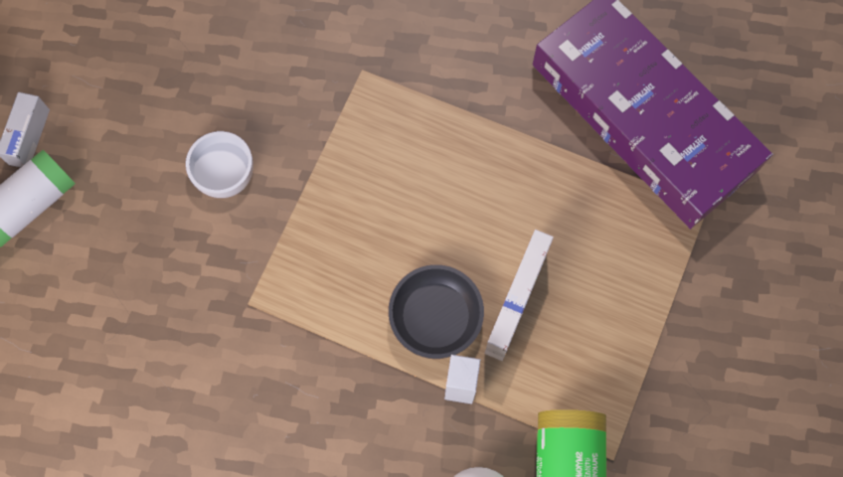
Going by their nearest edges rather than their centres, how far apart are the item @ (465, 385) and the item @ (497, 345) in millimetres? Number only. 21
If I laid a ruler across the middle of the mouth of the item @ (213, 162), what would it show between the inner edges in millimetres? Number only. 56
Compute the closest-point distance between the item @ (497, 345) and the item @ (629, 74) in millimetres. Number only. 119
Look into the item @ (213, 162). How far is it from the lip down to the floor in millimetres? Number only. 17
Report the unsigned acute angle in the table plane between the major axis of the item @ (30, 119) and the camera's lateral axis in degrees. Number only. 77
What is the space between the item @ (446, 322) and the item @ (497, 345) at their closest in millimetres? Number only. 11
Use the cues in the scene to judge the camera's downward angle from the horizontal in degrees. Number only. 74
